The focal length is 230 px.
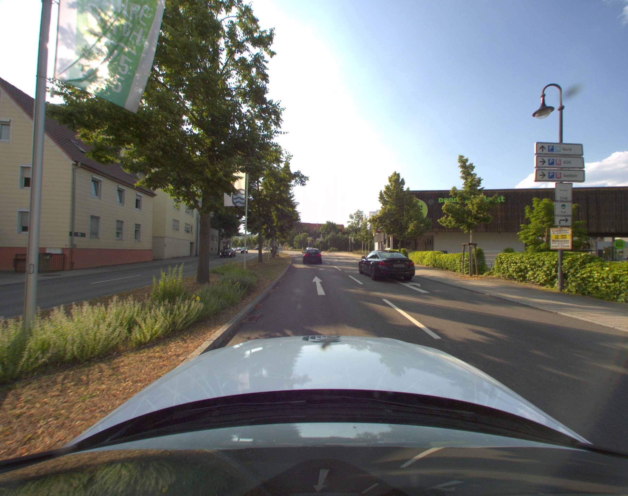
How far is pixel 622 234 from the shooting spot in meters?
31.1

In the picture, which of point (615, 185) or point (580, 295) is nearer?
point (580, 295)

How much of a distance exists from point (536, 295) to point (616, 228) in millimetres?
35531

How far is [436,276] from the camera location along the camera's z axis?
11.9 m

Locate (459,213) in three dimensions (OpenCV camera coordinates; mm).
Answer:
(6582, -1523, 10936)

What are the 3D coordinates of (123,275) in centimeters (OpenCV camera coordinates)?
(-1156, 167, 1396)

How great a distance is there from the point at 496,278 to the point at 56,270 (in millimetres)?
24987

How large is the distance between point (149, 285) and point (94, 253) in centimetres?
1305

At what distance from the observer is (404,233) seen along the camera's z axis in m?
21.3

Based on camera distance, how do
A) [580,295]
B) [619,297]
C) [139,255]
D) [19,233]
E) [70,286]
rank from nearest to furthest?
[619,297] < [580,295] < [70,286] < [19,233] < [139,255]

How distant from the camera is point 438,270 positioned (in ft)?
46.8

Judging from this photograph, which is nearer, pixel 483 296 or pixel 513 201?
pixel 483 296

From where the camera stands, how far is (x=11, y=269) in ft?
47.8

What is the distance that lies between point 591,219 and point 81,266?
166 ft

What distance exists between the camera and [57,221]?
1506cm

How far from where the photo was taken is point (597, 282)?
665 cm

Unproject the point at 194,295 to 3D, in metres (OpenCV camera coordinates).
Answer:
(-2.65, 1.03, 5.02)

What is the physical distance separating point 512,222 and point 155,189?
36813 mm

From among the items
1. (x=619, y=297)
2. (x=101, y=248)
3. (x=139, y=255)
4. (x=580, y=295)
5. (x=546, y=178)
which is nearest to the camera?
(x=619, y=297)

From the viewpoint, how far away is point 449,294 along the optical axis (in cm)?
757

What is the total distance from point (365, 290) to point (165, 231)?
27.5m

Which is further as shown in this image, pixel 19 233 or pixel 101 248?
pixel 101 248

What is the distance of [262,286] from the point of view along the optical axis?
8.63 metres
